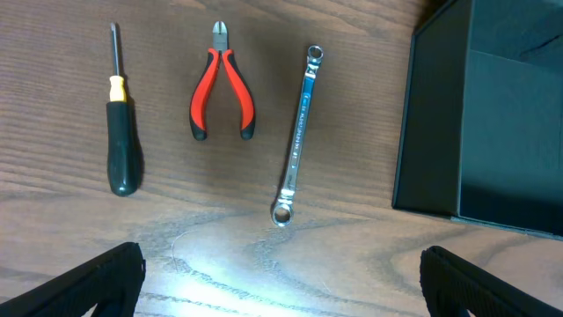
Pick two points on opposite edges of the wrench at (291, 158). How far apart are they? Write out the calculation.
Physical size ~ 16.8 cm
Edge pixels: (279, 225), (313, 44)
Size in pixels = sqrt((313 - 279)**2 + (225 - 44)**2) = 184 px
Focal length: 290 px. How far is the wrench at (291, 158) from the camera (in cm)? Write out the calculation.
Distance from the camera = focal length * physical size / size in pixels = 290 * 16.8 / 184 = 26.5 cm
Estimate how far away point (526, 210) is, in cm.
28.4
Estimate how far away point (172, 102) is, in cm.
25.0
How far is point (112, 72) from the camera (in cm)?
24.6
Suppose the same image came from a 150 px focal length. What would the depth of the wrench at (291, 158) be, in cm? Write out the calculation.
Distance from the camera = focal length * physical size / size in pixels = 150 * 16.8 / 184 = 13.7 cm
